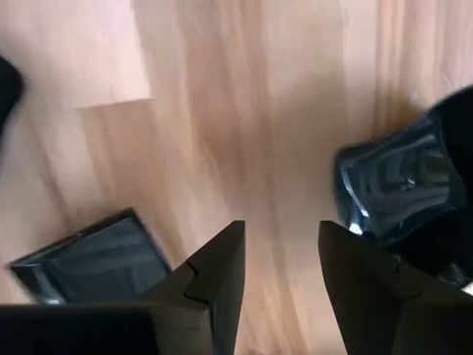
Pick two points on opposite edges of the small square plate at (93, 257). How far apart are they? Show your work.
Actual span ≈ 6.3 cm
Opposite edges: (35, 298), (154, 243)
Span in pixels = √((154 - 35)² + (298 - 243)²) = 131 px
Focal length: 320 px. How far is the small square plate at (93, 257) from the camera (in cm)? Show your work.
Distance from the camera = focal length × actual span / span in pixels = 320 × 6.3 / 131 = 15.4 cm
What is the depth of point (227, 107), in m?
0.139
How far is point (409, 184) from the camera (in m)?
0.155
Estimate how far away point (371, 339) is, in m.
0.069
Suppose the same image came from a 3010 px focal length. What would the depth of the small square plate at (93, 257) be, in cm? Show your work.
Distance from the camera = focal length × actual span / span in pixels = 3010 × 6.3 / 131 = 144.8 cm
